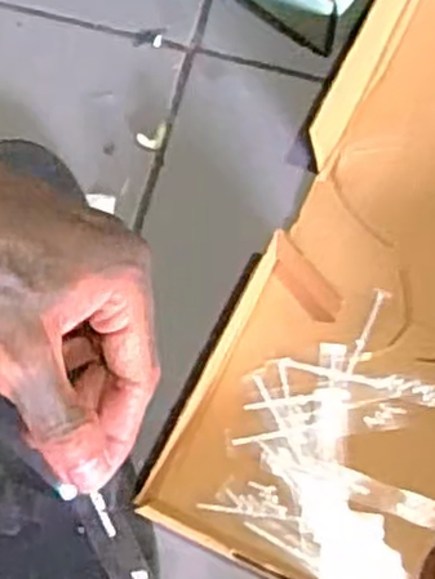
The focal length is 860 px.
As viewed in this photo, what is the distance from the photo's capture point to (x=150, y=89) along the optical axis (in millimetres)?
515

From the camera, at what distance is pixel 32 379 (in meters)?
0.285

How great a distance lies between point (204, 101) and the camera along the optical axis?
0.512 meters

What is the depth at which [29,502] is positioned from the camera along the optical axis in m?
0.439

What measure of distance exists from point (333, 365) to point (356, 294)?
0.043 m

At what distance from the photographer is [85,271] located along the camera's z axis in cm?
29.6

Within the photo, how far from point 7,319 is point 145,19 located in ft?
0.975

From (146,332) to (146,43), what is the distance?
0.261 metres

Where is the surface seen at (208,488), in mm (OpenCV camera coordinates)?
(-4, 106, 454)

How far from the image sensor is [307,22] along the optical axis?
0.494 metres

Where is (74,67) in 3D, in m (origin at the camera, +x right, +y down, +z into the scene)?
(-0.085, -0.132, 0.523)

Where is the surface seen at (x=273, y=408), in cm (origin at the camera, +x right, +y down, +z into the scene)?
(3.0, 6.5, 46.3)

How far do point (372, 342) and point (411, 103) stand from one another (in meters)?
0.142

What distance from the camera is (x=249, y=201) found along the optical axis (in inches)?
19.50

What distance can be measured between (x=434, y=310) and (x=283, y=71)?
16.6cm

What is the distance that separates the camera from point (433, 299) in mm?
476

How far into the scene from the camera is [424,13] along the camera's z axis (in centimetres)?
50.7

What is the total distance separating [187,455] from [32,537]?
8.9 cm
